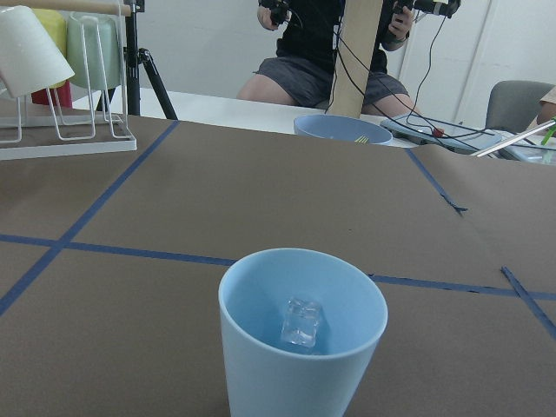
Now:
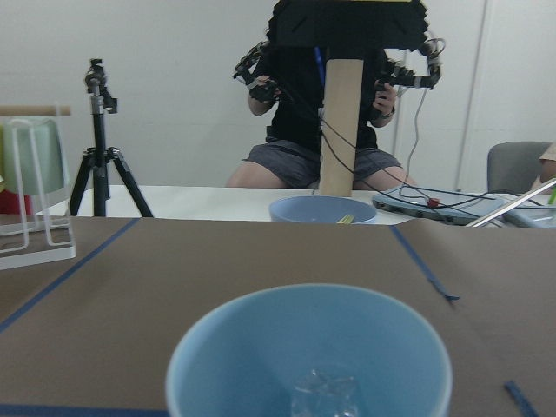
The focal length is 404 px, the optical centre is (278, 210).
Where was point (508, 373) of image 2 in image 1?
[502, 263]
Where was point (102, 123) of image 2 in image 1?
[134, 23]
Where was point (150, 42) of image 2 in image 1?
out of view
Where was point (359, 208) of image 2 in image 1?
[373, 131]
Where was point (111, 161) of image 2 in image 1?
[142, 62]
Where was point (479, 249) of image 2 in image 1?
[483, 175]
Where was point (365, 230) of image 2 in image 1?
[385, 150]
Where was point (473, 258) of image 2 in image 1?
[478, 181]
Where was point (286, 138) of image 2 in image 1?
[297, 54]
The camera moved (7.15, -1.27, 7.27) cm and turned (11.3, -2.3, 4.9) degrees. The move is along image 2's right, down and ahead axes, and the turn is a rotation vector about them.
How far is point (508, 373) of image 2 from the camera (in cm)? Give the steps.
Match in image 1: (502, 263)
Lens distortion: small
Corrected for the turn = (502, 263) rotated by (-11.3, 2.3, -4.9) degrees = (542, 328)
Shift in y = 328 − 373 = -45 px
Pixels from centre = 328 − 210 = 118 px
Depth = (focal length × move down − pixels from centre × move ahead) / shift = (404 × (-1.27) − 118 × 7.27) / (-45) = (-513.08 − 857.86) / (-45) = -1370.94 / (-45) = 30.5 cm
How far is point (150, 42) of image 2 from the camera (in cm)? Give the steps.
Match in image 1: out of view, so can't triangulate
Estimated depth ≈ 226.5 cm
